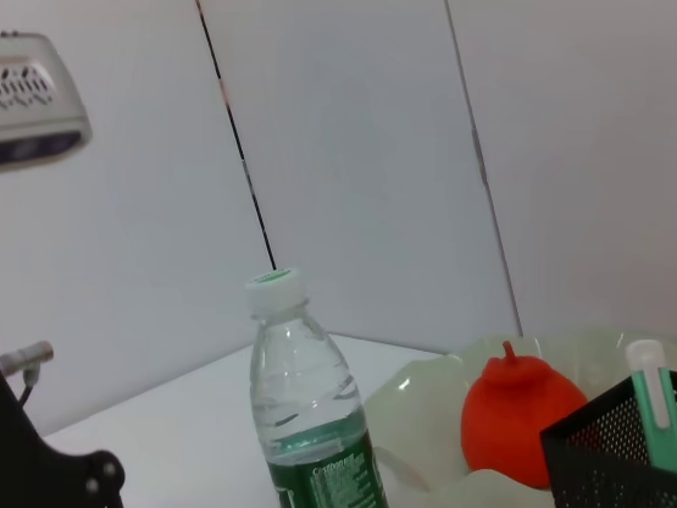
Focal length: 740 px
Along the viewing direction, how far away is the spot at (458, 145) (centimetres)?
62.5 centimetres
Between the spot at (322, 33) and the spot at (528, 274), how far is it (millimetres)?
308 millimetres
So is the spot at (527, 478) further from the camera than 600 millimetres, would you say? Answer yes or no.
no
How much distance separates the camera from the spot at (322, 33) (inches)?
28.3 inches
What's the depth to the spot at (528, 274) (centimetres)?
61.0 centimetres
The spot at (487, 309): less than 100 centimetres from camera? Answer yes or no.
yes
